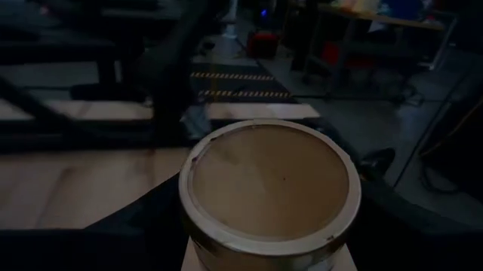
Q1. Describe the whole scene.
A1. A round object with a tan top and a paler rim is close to the camera, in front of a light wooden surface. Behind it is a dim, blurry room that looks like a workshop or lab, with dark equipment and a table at the upper right.

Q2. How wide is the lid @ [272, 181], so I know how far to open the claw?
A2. About 5.8 cm across.

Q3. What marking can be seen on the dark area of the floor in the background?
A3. It has yellowish dashed or striped lines running across it.

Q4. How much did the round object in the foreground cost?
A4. The photo doesn't show its price, so I can't tell.

